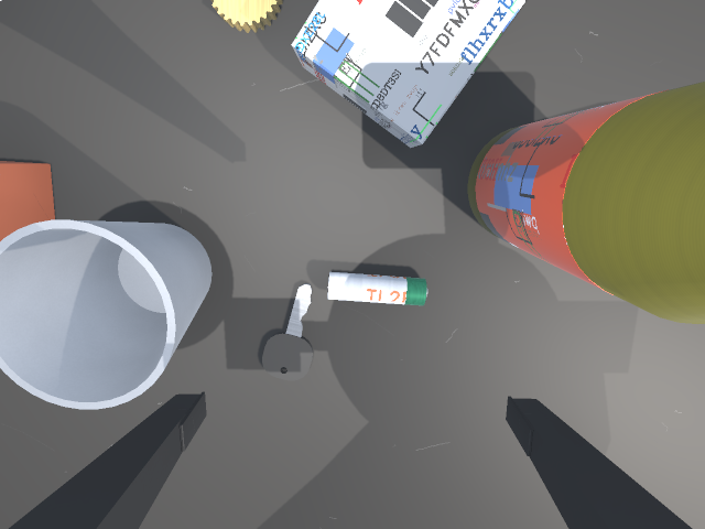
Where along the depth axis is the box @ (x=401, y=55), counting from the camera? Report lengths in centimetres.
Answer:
It's about 17.0 cm away.
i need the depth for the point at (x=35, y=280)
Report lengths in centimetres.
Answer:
About 17.7 cm from the camera.
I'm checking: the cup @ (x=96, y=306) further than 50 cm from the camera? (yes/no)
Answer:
No
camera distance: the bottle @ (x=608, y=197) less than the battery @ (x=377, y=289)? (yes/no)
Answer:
Yes
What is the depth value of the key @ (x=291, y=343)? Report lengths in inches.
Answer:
I'd estimate 9.3 in.
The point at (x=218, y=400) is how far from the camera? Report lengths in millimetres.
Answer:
It's roughly 249 mm from the lens.
